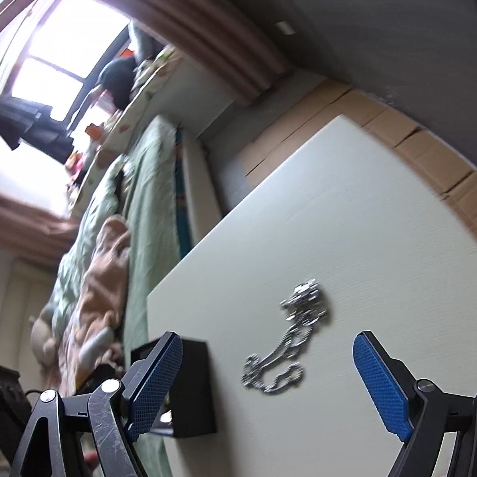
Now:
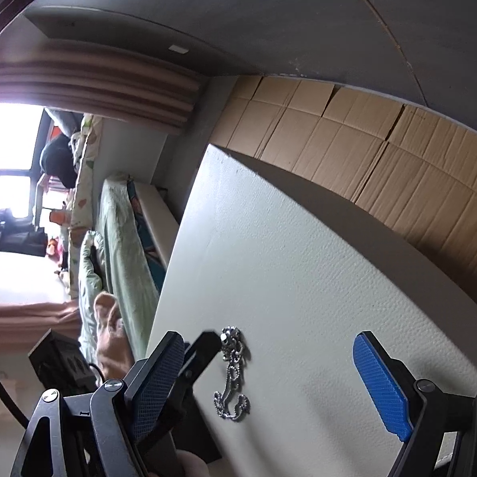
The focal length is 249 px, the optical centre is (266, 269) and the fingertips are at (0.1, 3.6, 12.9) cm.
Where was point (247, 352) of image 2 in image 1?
[325, 318]
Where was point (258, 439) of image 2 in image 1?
[293, 418]
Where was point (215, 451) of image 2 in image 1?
[211, 424]
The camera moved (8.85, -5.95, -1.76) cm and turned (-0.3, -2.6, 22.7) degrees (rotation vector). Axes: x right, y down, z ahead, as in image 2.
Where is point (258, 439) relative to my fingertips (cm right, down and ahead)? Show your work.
Same point in image 1: (293, 418)
Lens distortion: too large to triangulate
Depth by eye ≈ 20.2 cm
Right of the camera ≈ -0.8 cm
Down from the camera ≈ 16.7 cm
Offset = (right, down, depth) − fingertips = (-0.8, 16.7, 20.2) − (0.1, 3.6, 12.9) = (-0.9, 13.1, 7.3) cm
If I closed now, would that point be between the fingertips? no
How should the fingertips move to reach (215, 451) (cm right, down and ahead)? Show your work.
Same point in image 1: (211, 424)
Lens distortion: too large to triangulate
Depth by eye ≈ 25.5 cm
Right of the camera ≈ -6.7 cm
Down from the camera ≈ 23.9 cm
Offset = (right, down, depth) − fingertips = (-6.7, 23.9, 25.5) − (0.1, 3.6, 12.9) = (-6.8, 20.3, 12.6) cm
If I closed now, would that point be between the fingertips? no
